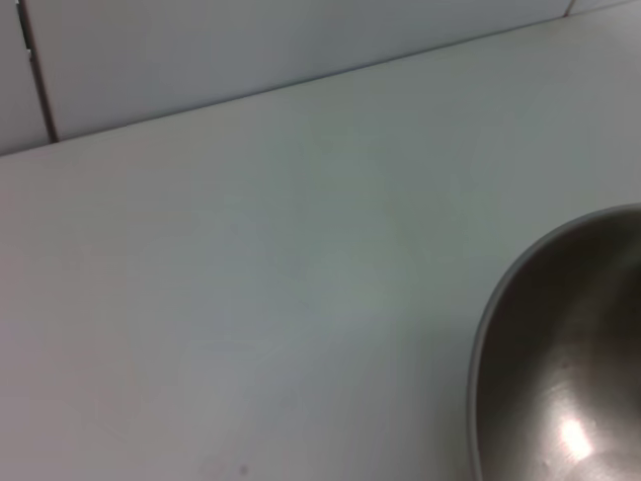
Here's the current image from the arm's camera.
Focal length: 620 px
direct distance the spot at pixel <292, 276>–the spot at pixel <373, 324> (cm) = 5
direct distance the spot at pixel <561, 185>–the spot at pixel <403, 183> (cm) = 10
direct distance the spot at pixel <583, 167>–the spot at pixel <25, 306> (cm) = 33
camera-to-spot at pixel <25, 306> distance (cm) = 28
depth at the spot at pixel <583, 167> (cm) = 39
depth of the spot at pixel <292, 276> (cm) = 31
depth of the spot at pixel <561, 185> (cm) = 38
